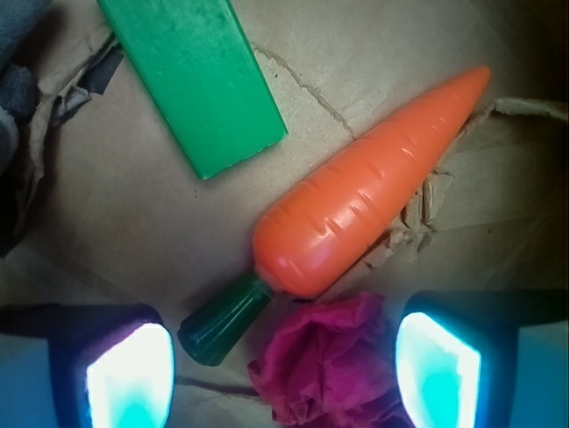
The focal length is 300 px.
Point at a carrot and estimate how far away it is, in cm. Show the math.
Pixel: (325, 223)
Endpoints: (350, 146), (404, 205)
Size in the image = √((404 - 350)² + (205 - 146)²) = 80 px
Real size ≈ 2.4 cm
Depth = focal length × real size / size in the image = 300 × 2.4 / 80 = 9.0 cm
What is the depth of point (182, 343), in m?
0.092
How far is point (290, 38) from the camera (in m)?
0.091
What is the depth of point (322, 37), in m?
0.092
